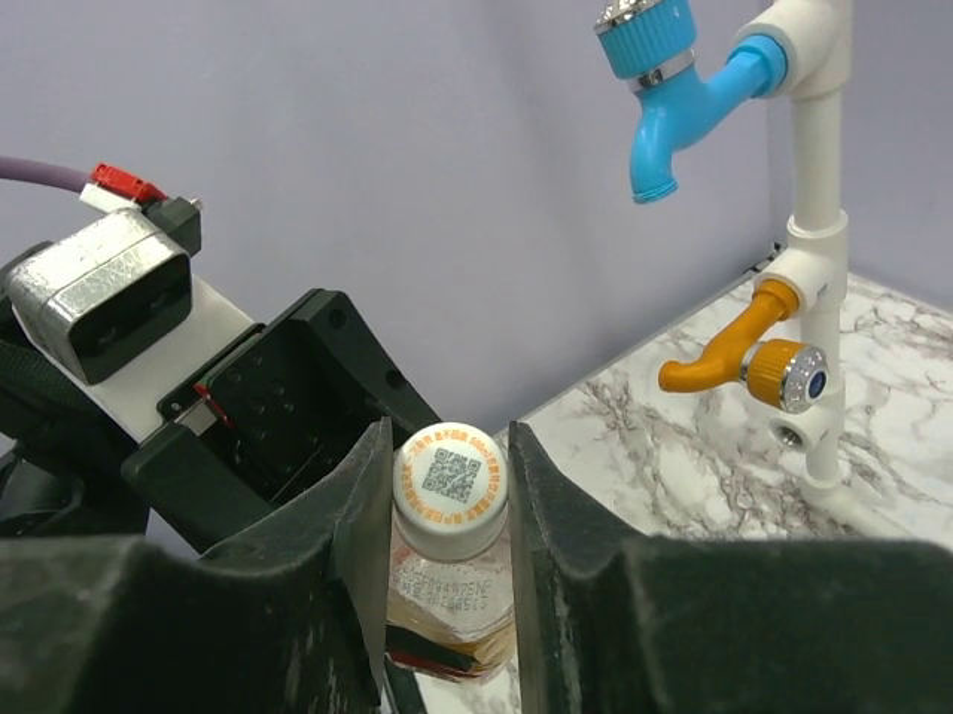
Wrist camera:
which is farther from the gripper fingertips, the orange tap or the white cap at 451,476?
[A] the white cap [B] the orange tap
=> [B]
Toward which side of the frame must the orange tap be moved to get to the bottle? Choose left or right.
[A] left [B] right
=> [A]
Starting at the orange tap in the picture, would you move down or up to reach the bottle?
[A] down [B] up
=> [A]
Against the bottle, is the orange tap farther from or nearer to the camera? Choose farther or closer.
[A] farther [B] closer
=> [A]
